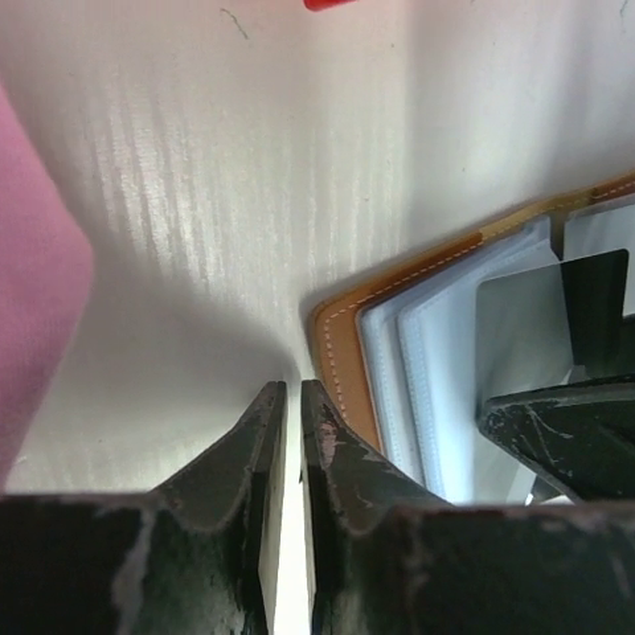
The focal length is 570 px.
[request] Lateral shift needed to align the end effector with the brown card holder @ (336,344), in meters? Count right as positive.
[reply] 0.012
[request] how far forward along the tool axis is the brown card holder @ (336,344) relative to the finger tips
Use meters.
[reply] 0.008
